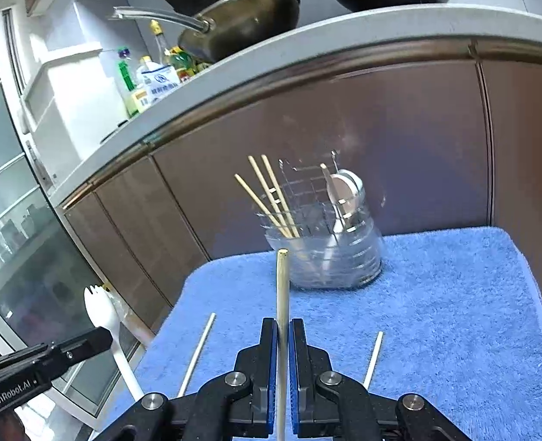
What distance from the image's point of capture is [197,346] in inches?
13.95

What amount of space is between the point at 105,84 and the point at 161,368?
76.6 centimetres

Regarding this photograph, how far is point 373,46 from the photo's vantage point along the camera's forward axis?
0.893 feet

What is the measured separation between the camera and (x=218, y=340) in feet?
1.153

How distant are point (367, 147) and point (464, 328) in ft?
0.879

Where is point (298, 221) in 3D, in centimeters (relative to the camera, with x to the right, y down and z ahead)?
(3.6, 0.2, 35.9)

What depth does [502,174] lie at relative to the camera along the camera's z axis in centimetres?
29.0

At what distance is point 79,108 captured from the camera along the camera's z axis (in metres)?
0.529

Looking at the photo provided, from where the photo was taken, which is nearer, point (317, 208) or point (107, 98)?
point (317, 208)

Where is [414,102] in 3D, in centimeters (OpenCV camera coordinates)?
(18.7, -16.5, 29.4)

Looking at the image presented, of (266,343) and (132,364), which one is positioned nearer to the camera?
(266,343)

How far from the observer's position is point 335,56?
0.971 ft

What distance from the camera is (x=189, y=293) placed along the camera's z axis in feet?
1.599

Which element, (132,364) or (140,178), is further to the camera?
(132,364)

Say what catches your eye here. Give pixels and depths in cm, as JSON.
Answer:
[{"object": "spork", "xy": [102, 313], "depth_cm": 16.6}, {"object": "wooden chopstick", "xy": [282, 290], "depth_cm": 11.5}, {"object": "towel", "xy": [448, 308], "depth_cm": 24.7}]

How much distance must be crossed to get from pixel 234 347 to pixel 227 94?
364 millimetres

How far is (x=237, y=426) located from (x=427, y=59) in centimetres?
39.6

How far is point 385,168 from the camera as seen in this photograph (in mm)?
360
